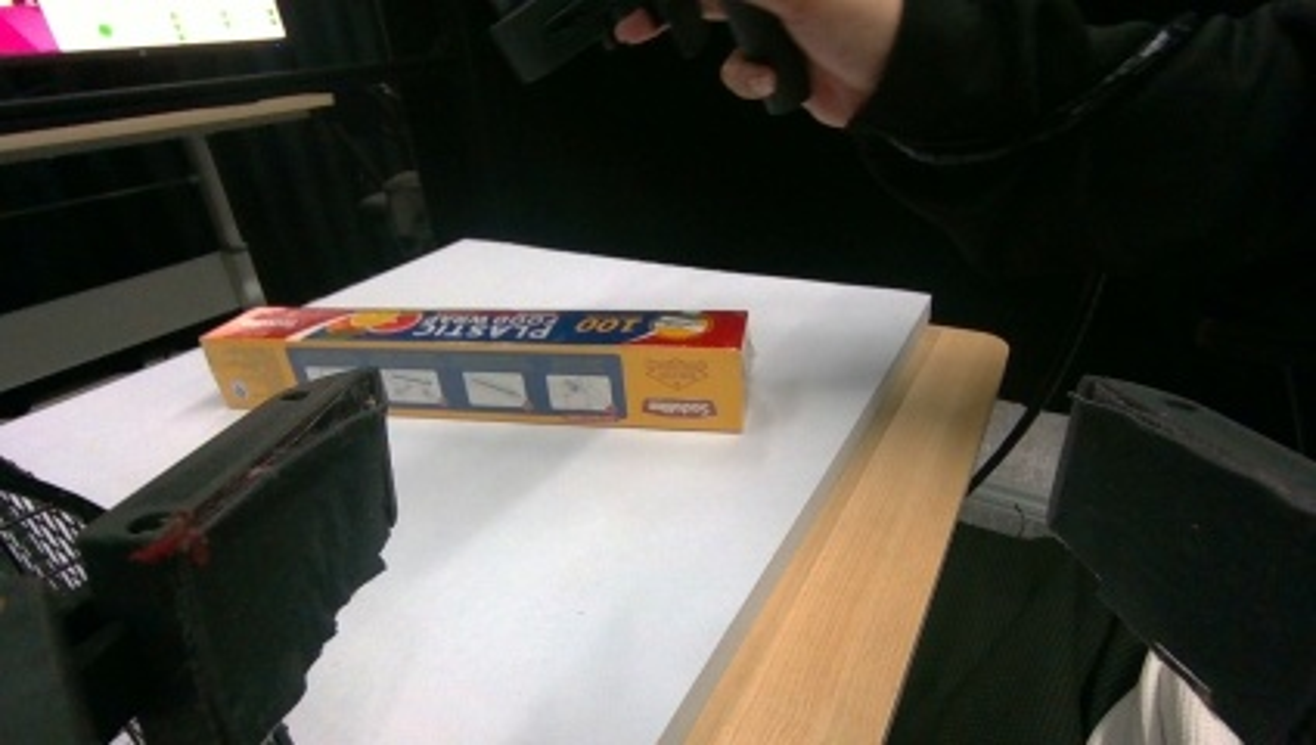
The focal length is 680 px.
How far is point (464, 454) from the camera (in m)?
0.38
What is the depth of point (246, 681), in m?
0.06
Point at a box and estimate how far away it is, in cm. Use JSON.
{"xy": [616, 367], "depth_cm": 37.2}
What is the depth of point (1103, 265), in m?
0.33
